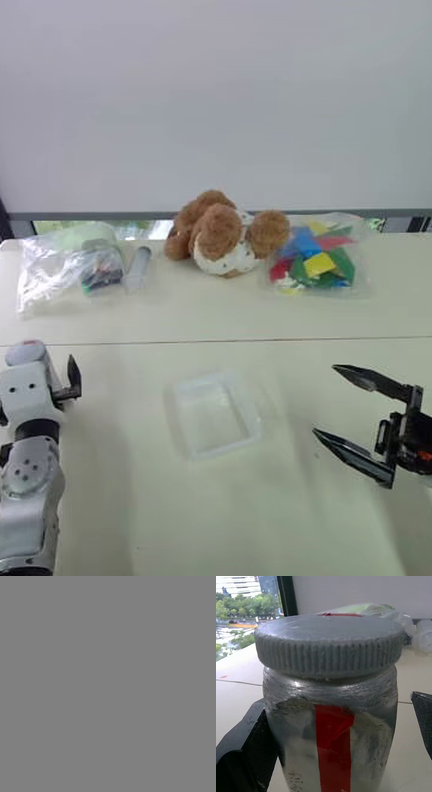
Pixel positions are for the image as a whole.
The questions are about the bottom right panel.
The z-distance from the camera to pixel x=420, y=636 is 30.5 cm.
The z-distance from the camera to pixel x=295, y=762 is 7.0 cm.
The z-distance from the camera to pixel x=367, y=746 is 6.4 cm.
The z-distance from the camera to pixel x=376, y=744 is 6.5 cm.
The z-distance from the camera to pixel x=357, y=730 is 6.0 cm.
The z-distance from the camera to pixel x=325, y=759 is 6.5 cm.
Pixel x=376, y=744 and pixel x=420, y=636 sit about 30.4 cm from each other.
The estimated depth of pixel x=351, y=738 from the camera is 6.1 cm.
